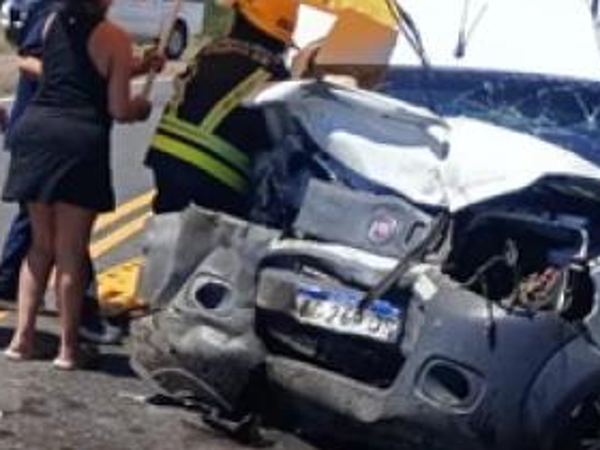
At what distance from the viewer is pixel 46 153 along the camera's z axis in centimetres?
741

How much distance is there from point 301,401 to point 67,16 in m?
2.11

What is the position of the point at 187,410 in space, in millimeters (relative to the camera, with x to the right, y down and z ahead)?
(-483, 795, 7379)

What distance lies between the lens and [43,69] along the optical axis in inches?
293

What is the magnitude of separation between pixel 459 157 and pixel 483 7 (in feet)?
7.20

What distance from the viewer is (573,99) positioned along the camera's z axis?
7.92m

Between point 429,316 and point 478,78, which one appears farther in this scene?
point 478,78

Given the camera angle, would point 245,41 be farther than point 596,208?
Yes

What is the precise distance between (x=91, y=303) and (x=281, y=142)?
1.87 m

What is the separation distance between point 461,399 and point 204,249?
131 centimetres

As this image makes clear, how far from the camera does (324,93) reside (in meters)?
7.24

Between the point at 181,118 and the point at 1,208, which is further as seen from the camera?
the point at 1,208

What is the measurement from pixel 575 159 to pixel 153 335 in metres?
1.77

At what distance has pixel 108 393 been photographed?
7.52 metres

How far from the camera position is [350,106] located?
280 inches

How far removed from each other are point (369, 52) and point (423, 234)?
179 centimetres

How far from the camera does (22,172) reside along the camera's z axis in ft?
24.5

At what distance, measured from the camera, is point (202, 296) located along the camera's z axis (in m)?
6.71

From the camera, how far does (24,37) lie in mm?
8700

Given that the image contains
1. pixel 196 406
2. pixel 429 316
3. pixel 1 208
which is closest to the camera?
pixel 429 316

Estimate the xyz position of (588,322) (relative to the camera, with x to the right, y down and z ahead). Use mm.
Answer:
(1028, 349, 6340)

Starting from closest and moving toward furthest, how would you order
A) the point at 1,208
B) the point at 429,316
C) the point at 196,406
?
the point at 429,316, the point at 196,406, the point at 1,208

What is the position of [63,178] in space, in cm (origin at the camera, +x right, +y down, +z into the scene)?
(-102, -20, 739)
